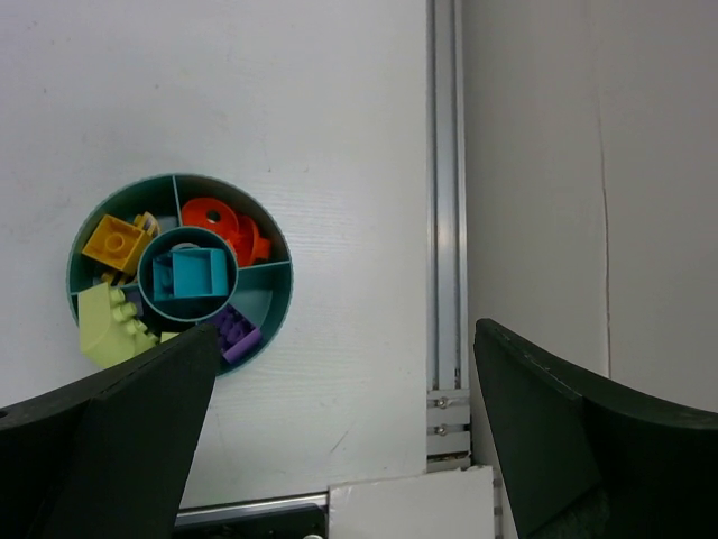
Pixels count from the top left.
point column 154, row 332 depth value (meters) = 0.305
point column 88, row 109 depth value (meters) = 0.372
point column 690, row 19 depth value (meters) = 0.336
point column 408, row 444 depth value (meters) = 0.454
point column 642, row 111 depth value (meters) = 0.367
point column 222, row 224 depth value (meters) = 0.363
